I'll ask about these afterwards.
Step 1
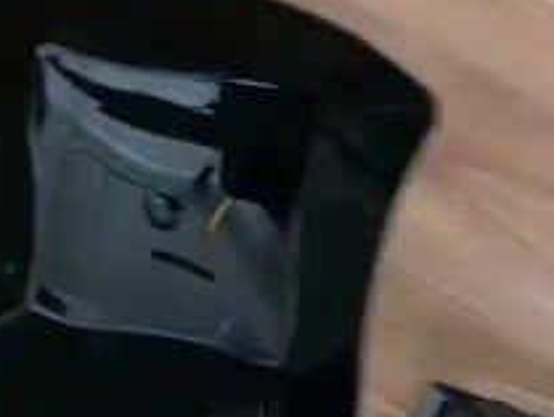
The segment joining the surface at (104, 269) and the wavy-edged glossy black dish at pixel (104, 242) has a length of 0.5 cm.
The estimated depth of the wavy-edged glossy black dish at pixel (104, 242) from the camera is 16.0 cm.
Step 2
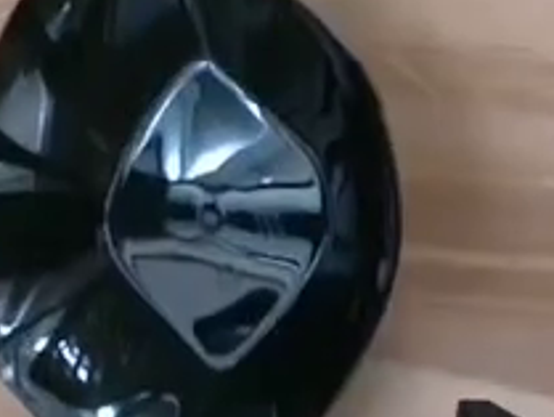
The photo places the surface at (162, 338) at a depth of 13.7 cm.
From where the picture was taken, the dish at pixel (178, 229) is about 13.5 cm away.
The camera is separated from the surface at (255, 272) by 13.0 cm.
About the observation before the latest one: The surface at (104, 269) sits 16.1 cm from the camera.
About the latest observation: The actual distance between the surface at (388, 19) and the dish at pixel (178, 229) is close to 4.9 cm.
